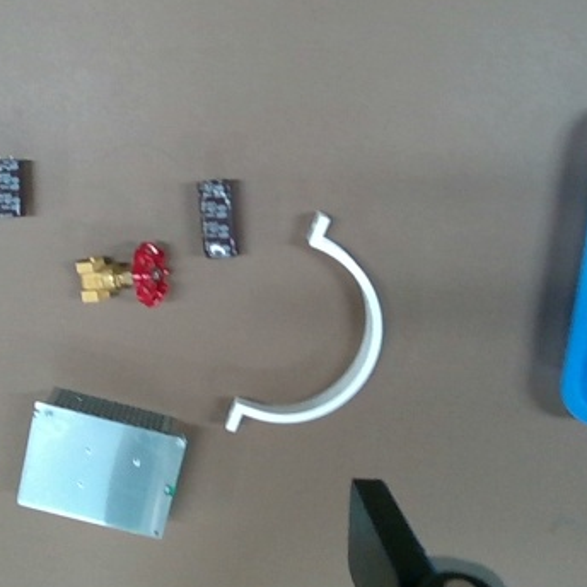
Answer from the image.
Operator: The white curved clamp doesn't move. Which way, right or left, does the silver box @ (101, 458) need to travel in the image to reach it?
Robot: right
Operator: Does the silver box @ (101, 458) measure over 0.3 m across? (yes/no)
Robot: No.
